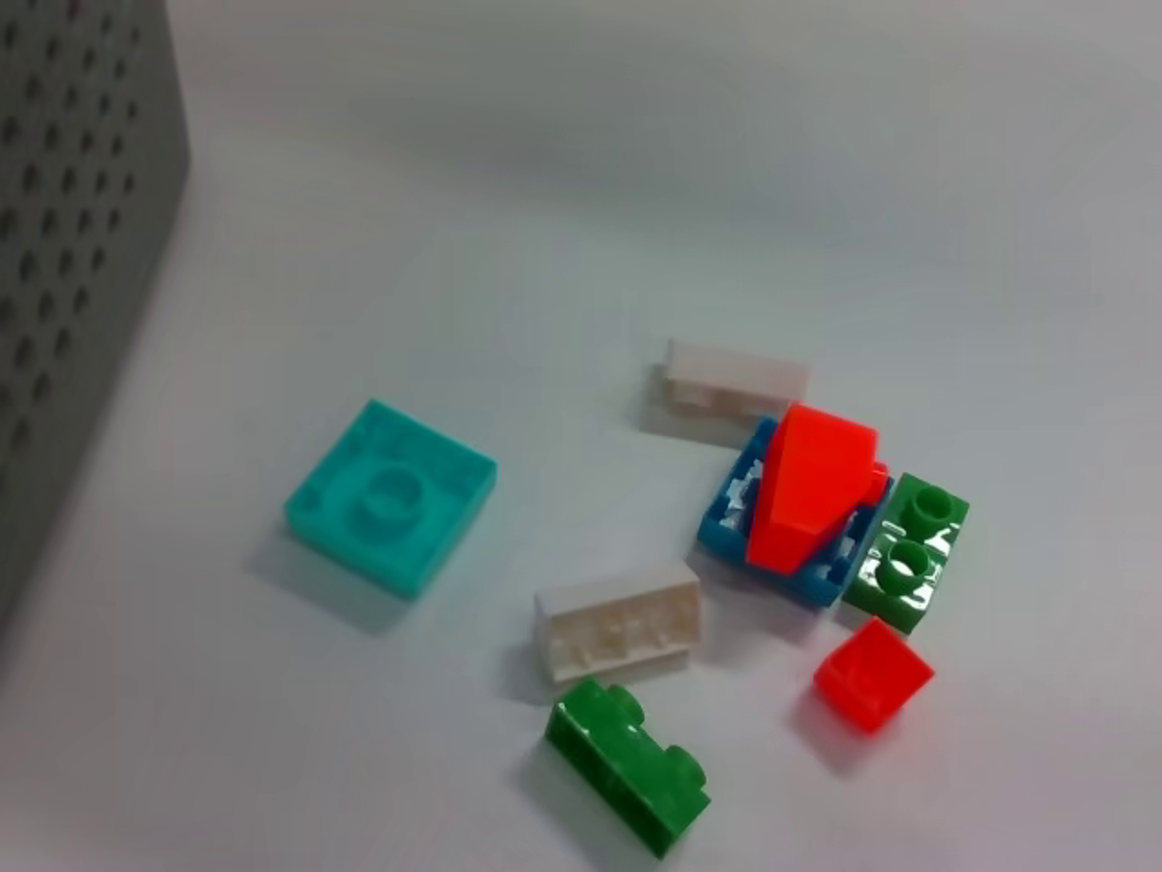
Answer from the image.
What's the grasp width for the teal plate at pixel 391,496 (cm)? 3cm
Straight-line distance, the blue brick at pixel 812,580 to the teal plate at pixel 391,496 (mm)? 88mm
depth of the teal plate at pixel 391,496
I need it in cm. 23cm
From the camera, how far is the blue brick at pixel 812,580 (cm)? 23cm
